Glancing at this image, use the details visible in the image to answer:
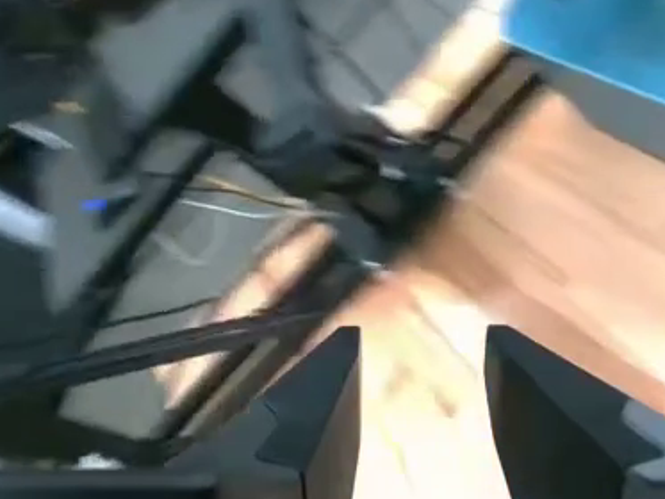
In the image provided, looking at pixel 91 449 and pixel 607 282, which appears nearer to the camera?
pixel 607 282

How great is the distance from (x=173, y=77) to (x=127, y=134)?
183 mm

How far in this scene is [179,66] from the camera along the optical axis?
2.865 feet

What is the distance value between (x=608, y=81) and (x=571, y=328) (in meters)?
0.173

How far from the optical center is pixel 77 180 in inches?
45.53

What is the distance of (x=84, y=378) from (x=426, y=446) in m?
0.297

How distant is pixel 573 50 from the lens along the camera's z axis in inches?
19.32

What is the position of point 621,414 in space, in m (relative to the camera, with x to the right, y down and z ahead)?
(0.035, 0.020, 0.068)

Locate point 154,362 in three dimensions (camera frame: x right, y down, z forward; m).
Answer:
(-0.159, 0.102, 0.532)

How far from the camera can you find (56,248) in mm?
1067

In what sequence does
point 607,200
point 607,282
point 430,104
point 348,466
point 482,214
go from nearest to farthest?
point 348,466 < point 607,282 < point 607,200 < point 482,214 < point 430,104

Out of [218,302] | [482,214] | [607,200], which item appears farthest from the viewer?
[218,302]

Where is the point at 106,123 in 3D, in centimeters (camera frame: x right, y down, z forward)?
(-42.8, -23.9, 112.9)

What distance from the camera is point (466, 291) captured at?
48.9 centimetres

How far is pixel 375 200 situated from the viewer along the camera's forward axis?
537 millimetres

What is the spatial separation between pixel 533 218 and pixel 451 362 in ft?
0.457

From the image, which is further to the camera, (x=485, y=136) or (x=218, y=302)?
(x=218, y=302)

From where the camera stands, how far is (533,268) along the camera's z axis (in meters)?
0.453

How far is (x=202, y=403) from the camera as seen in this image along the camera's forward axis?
25.12 inches

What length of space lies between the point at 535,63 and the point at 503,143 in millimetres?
118

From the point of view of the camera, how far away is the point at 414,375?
0.482 m

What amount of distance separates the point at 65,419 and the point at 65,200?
725 millimetres

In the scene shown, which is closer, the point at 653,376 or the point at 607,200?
the point at 653,376
